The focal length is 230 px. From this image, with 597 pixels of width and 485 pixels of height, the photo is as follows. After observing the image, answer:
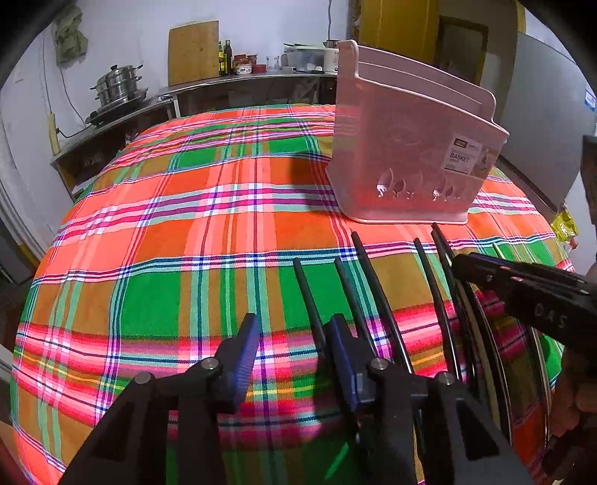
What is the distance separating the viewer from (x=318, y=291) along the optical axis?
0.454ft

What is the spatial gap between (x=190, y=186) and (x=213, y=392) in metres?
0.192

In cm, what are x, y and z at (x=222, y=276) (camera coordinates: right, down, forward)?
(-4.7, 1.0, 14.0)

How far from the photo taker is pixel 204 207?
0.590 ft

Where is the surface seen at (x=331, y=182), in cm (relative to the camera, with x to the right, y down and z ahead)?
(3.5, -7.5, 21.1)

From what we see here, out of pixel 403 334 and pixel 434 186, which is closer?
pixel 403 334

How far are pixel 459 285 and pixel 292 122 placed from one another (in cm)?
30.3

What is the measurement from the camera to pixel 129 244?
0.500 feet

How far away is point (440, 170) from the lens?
0.145 meters

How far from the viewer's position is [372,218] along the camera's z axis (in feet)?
0.586

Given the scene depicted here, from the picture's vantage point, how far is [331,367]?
4.38 inches

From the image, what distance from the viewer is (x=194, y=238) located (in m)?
0.157

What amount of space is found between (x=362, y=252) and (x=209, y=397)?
131mm

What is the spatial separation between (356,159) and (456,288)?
4.75 inches

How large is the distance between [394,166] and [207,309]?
0.158m

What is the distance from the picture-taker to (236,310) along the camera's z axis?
0.128m

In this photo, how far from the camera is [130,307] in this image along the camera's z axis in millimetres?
121

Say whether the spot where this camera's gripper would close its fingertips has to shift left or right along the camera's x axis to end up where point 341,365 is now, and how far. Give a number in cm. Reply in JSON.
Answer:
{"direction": "right", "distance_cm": 1.9}

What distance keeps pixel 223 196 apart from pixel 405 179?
0.152 m

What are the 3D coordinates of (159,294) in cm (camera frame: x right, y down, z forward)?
(-8.8, 2.2, 12.9)

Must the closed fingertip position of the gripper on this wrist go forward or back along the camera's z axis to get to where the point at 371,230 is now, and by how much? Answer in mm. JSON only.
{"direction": "forward", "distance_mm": 42}

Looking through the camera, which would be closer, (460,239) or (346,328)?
(346,328)

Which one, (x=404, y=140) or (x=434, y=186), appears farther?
(x=434, y=186)

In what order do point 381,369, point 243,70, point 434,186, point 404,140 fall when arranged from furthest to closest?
point 243,70 > point 434,186 > point 404,140 > point 381,369

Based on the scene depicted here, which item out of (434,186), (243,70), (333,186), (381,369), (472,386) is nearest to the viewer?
(381,369)

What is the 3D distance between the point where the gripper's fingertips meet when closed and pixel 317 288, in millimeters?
24

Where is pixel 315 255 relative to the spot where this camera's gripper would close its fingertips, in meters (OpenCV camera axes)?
(0.013, -0.038, 0.024)
